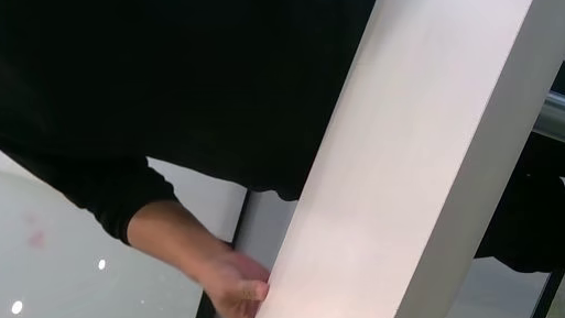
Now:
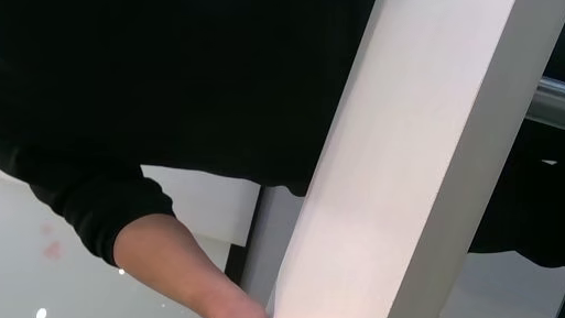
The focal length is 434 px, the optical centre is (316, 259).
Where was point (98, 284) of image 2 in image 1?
[81, 276]
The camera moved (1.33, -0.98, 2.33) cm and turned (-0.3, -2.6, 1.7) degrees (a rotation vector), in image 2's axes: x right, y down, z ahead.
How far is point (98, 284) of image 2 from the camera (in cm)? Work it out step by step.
In image 1: (81, 276)
Lens distortion: small
Corrected for the turn = (81, 276) rotated by (0.3, 2.6, -1.7) degrees = (106, 280)
Disparity in x = 106 - 98 = 8 px, too small to triangulate
Depth ≈ 126.1 cm
